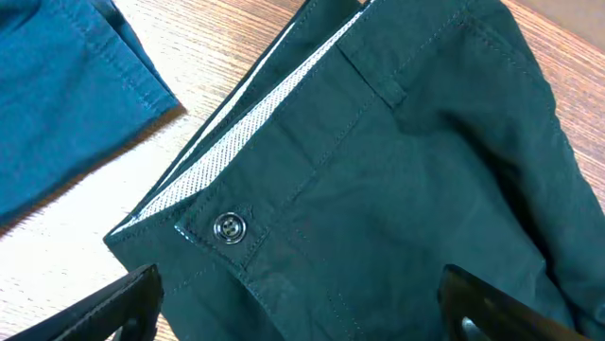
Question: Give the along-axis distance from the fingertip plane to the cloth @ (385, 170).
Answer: Around 89 millimeters.

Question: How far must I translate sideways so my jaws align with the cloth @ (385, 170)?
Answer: 48 millimeters right.

